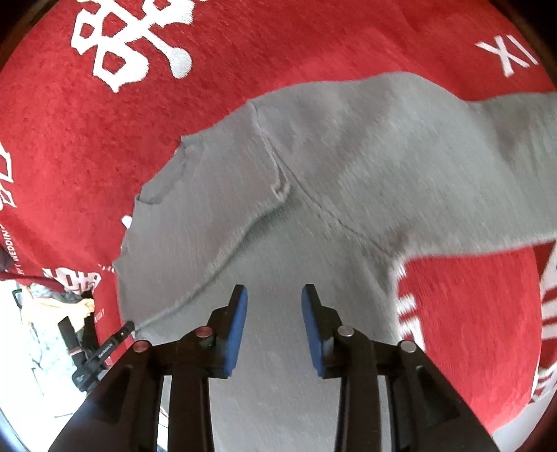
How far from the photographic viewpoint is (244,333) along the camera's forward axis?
167mm

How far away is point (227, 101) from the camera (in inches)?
7.99

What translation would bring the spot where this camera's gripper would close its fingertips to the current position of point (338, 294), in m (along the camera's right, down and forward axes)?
(0.040, 0.000, -0.002)

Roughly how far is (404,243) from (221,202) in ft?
0.518

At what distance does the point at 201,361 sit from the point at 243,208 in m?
0.136

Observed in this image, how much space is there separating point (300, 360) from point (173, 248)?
0.622ft

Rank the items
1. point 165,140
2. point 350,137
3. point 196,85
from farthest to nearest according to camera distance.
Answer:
1. point 165,140
2. point 196,85
3. point 350,137

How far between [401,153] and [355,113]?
0.046m

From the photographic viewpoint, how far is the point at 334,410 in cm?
11.8

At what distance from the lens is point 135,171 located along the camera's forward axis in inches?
9.89

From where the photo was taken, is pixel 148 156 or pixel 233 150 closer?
pixel 233 150

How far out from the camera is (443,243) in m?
0.096

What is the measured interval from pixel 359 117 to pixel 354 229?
3.28 inches

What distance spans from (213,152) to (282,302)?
169mm

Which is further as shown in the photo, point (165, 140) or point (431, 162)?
point (165, 140)

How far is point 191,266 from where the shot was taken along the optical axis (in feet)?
0.702

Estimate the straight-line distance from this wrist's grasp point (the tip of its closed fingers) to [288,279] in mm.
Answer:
23

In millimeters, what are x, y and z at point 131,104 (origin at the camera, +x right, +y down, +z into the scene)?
(-153, -143, 159)

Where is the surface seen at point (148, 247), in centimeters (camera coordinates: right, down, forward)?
(-18.8, 1.5, 28.2)

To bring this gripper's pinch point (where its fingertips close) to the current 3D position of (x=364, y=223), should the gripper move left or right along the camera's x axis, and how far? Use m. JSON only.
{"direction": "right", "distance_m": 0.055}

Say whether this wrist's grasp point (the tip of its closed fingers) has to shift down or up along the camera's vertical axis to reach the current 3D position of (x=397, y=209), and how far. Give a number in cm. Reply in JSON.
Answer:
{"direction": "up", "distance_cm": 5.3}

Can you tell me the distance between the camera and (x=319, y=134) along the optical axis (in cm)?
14.5

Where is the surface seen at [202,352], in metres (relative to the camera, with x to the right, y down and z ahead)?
(-0.026, 0.043, 0.068)

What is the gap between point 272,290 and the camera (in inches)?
6.15

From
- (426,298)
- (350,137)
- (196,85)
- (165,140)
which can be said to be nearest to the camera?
(426,298)

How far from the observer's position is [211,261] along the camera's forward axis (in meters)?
0.196
